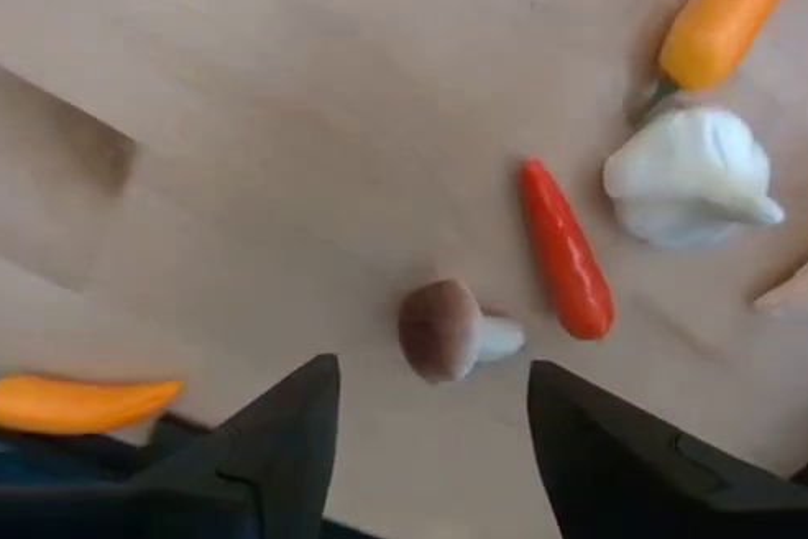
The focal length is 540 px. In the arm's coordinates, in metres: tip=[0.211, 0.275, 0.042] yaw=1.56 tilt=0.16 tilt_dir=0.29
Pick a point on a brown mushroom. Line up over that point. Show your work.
Brown mushroom: at (439, 331)
Going straight down, the gripper lands at: (424, 297)
Error right in the picture ≈ 0.003 m
Error up in the picture ≈ -0.005 m
Picture right, in the arm's axes = (cos(yaw), sin(yaw)) = (cos(1.56), sin(1.56)) = (0.011, 1.000)
Picture up, in the arm's axes = (-sin(yaw), cos(yaw)) = (-1.000, 0.011)
Move = error right × picture right + error up × picture up = 0.003 × (0.011, 1.000) + (-0.005) × (-1.000, 0.011) = (0.005, 0.003) m
Goal = tip + move = (0.211, 0.275) + (0.005, 0.003) = (0.216, 0.278) m
Distance to move = √(0.005² + 0.003²) = 0.006 m
Lined up to begin with (within 0.02 m)? 0.006 < 0.02, so yes
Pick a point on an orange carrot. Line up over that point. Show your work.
Orange carrot: at (715, 27)
Going straight down, the gripper lands at: (424, 297)
Error right in the picture ≈ 0.062 m
Error up in the picture ≈ 0.063 m
Picture right, in the arm's axes = (cos(yaw), sin(yaw)) = (cos(1.56), sin(1.56)) = (0.011, 1.000)
Picture up, in the arm's axes = (-sin(yaw), cos(yaw)) = (-1.000, 0.011)
Move = error right × picture right + error up × picture up = 0.062 × (0.011, 1.000) + 0.063 × (-1.000, 0.011) = (-0.062, 0.063) m
Goal = tip + move = (0.211, 0.275) + (-0.062, 0.063) = (0.149, 0.338) m
Distance to move = √((-0.062)² + 0.063²) = 0.088 m
Lined up to begin with (within 0.02 m)? 0.088 ≥ 0.02, so no
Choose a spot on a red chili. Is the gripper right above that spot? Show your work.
Red chili: at (564, 248)
Going straight down, the gripper lands at: (424, 297)
Error right in the picture ≈ 0.036 m
Error up in the picture ≈ 0.011 m
Picture right, in the arm's axes = (cos(yaw), sin(yaw)) = (cos(1.56), sin(1.56)) = (0.011, 1.000)
Picture up, in the arm's axes = (-sin(yaw), cos(yaw)) = (-1.000, 0.011)
Move = error right × picture right + error up × picture up = 0.036 × (0.011, 1.000) + 0.011 × (-1.000, 0.011) = (-0.011, 0.036) m
Goal = tip + move = (0.211, 0.275) + (-0.011, 0.036) = (0.200, 0.311) m
Distance to move = √((-0.011)² + 0.036²) = 0.038 m
Lined up (within 0.02 m)? 0.038 ≥ 0.02, so no
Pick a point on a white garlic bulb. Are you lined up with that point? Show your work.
White garlic bulb: at (690, 175)
Going straight down, the gripper lands at: (424, 297)
Error right in the picture ≈ 0.060 m
Error up in the picture ≈ 0.033 m
Picture right, in the arm's axes = (cos(yaw), sin(yaw)) = (cos(1.56), sin(1.56)) = (0.011, 1.000)
Picture up, in the arm's axes = (-sin(yaw), cos(yaw)) = (-1.000, 0.011)
Move = error right × picture right + error up × picture up = 0.060 × (0.011, 1.000) + 0.033 × (-1.000, 0.011) = (-0.032, 0.060) m
Goal = tip + move = (0.211, 0.275) + (-0.032, 0.060) = (0.179, 0.335) m
Distance to move = √((-0.032)² + 0.060²) = 0.068 m
Lined up (within 0.02 m)? 0.068 ≥ 0.02, so no
